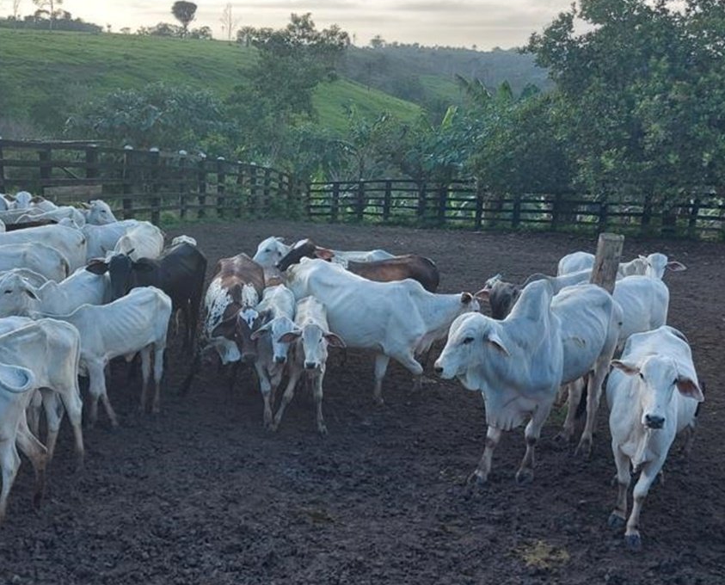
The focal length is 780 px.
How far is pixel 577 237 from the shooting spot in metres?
20.3

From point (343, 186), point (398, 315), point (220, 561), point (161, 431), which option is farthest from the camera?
point (343, 186)

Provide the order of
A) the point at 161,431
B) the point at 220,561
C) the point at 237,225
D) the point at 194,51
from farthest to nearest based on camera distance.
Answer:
the point at 194,51
the point at 237,225
the point at 161,431
the point at 220,561

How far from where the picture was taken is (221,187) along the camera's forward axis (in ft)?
69.1

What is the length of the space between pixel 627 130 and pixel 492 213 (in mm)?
4647

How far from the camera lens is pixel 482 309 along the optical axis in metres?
11.7

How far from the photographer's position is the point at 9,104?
39.7 metres

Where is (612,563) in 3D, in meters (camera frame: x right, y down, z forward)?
(1.69, 1.85, 5.52)

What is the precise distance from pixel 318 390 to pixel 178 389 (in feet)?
5.60

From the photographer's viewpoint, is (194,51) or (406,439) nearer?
(406,439)

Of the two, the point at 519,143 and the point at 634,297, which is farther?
the point at 519,143

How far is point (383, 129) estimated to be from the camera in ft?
95.5

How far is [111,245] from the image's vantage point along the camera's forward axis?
1083 cm

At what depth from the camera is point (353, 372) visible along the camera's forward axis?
9.26 metres

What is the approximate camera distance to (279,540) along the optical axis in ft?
18.0

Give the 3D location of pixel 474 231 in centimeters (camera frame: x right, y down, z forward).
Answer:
(305, -168, 2178)

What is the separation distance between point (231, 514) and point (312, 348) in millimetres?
2053

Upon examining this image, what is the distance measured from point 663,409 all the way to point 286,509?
2.84 metres

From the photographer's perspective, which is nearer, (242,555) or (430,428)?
(242,555)

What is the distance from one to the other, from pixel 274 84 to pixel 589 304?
3378 centimetres

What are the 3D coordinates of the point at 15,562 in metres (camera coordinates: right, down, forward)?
(-2.27, 1.77, 4.94)

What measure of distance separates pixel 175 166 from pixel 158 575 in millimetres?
16393

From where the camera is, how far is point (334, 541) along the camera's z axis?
5556 millimetres
